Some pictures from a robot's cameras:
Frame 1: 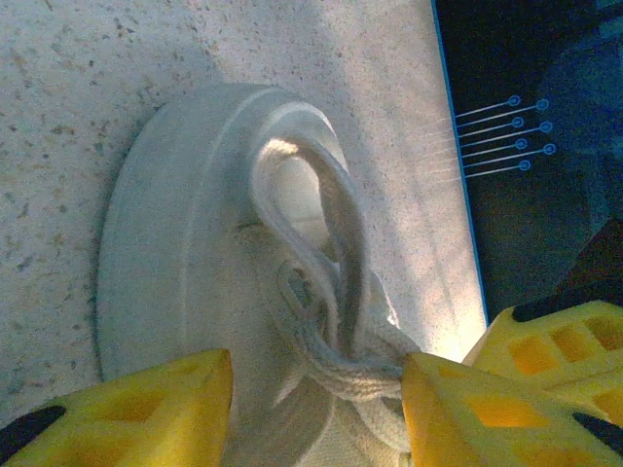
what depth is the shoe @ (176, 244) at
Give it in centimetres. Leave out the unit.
9.6
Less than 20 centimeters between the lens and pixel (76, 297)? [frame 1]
yes
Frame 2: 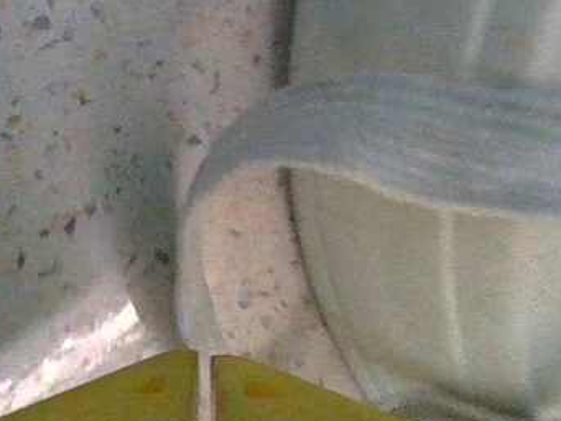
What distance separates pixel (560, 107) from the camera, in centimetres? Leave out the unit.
9.8
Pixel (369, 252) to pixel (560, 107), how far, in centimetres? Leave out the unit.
4.0
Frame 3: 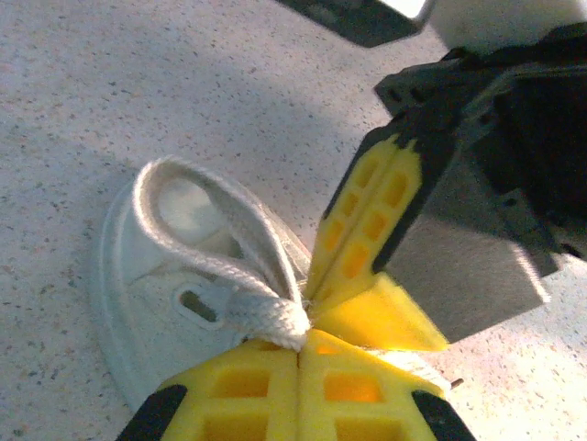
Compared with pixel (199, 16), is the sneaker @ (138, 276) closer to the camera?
yes
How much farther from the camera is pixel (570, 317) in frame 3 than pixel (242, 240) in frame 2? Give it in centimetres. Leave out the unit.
15.0
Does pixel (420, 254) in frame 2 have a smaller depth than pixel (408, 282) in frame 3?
no
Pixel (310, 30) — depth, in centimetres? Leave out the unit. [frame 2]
11.0
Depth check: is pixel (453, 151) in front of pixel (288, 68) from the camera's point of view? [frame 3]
yes
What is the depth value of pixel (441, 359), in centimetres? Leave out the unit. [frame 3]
21.8
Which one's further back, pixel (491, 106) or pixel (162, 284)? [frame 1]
pixel (491, 106)
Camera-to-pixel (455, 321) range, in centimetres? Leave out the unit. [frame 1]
46.2
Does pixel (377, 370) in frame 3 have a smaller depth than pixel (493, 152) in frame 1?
yes
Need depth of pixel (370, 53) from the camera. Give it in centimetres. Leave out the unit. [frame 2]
10.2
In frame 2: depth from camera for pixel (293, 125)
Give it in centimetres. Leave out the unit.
9.0
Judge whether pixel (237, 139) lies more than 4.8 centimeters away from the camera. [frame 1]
yes
